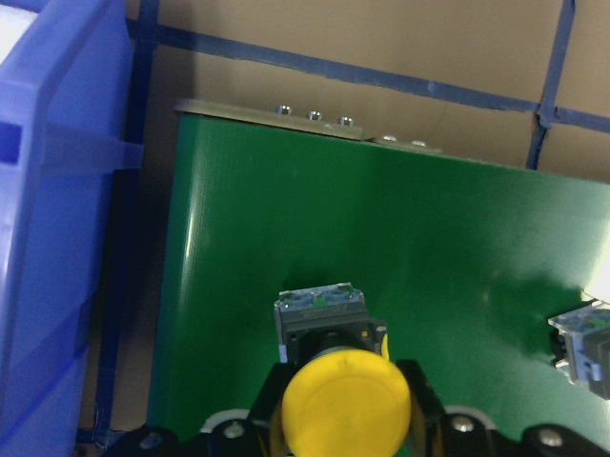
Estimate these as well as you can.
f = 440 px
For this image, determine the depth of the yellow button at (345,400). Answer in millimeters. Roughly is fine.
121mm
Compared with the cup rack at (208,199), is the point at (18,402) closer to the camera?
This photo doesn't show any cup rack.
